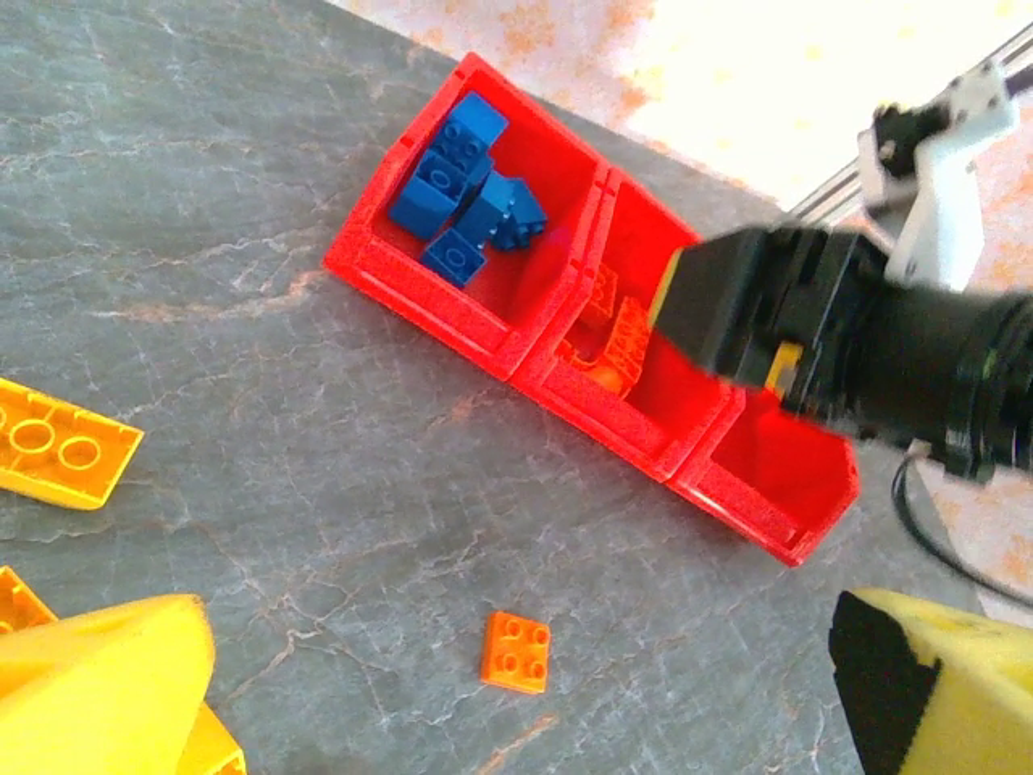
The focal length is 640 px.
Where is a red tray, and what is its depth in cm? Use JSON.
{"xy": [412, 299], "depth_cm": 34.2}
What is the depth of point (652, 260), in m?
0.48
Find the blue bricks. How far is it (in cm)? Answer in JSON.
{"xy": [454, 199], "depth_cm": 38.6}
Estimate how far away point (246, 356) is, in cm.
31.2
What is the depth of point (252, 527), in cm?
27.6
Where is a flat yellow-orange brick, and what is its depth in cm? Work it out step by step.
Position in the image: (57, 444)
Edge pixels: (37, 498), (72, 406)
Size in pixels = √((72 - 37)² + (498 - 406)²) = 98 px
Real size ≈ 3.5 cm
Depth = focal length · real size / size in pixels = 640 · 3.5 / 98 = 22.9 cm
